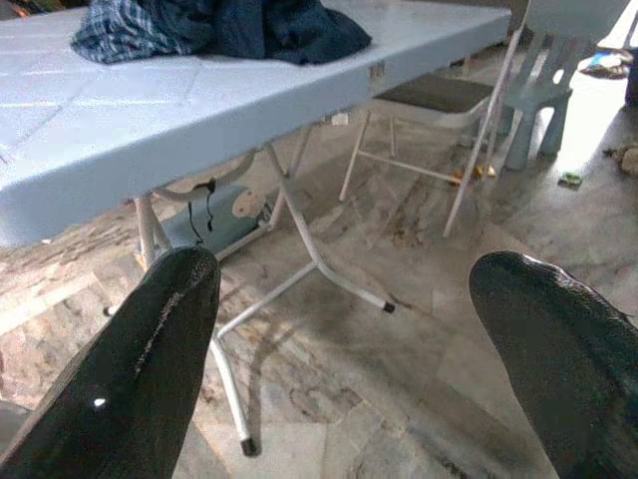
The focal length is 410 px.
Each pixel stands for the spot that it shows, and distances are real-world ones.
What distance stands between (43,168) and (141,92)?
147mm

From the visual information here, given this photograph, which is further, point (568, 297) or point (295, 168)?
point (295, 168)

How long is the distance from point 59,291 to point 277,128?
113.2 cm

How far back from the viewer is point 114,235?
1389 mm

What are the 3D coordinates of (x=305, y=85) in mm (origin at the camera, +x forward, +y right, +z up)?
(376, -15, 142)

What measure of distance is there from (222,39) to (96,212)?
0.259 m

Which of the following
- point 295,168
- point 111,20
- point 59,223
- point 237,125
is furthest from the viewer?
point 295,168

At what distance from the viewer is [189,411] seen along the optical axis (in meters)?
0.082

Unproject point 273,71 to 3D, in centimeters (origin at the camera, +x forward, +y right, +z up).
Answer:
(41.2, -4.9, 16.9)

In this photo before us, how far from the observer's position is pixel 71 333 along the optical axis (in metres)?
1.067

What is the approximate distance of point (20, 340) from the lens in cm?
105.4

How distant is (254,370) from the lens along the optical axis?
0.968m

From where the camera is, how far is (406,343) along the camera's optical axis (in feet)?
3.329

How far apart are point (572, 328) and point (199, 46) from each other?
484mm

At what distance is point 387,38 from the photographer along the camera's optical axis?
0.513m

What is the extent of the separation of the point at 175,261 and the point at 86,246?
1467 millimetres

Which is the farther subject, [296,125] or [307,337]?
[307,337]

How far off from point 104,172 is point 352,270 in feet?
3.189

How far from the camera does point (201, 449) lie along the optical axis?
836 millimetres

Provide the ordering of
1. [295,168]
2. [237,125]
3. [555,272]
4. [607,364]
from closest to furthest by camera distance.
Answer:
[607,364]
[555,272]
[237,125]
[295,168]

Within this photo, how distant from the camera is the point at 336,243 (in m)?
1.302

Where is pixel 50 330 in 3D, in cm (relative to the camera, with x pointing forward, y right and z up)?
(107.8, -72.5, -24.7)

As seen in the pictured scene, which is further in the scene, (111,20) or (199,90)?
(111,20)
